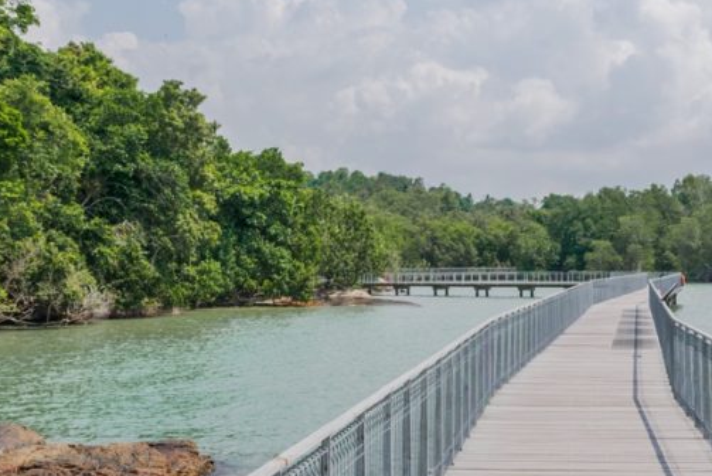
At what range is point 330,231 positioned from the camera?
79457 millimetres

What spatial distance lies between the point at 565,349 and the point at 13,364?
51.0 feet

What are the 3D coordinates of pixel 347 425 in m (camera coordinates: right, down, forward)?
(-0.05, 1.00, 6.19)

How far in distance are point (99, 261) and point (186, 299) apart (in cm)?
945

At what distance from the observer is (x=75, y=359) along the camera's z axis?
33.9 m

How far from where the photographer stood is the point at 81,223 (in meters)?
51.5

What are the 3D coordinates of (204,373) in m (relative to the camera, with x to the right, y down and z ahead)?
(-3.90, 3.48, 29.98)

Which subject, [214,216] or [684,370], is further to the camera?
[214,216]

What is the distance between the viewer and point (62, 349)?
122ft

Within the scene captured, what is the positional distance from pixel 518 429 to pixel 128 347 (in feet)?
86.8

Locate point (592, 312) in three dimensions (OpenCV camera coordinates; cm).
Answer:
(818, 258, 4074)

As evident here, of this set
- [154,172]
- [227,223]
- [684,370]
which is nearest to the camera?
[684,370]

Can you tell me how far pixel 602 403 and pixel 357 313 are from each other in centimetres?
4818

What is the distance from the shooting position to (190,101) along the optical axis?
192ft

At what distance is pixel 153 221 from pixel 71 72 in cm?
850

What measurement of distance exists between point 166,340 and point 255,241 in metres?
26.5

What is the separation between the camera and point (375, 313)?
6398 cm

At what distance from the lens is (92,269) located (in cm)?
5283

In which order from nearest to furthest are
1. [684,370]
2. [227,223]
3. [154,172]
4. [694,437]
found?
[694,437] → [684,370] → [154,172] → [227,223]

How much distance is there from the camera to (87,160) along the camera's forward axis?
53359 millimetres

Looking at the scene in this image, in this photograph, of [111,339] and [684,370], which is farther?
[111,339]

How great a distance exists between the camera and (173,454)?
614 inches

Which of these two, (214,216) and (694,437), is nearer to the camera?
(694,437)
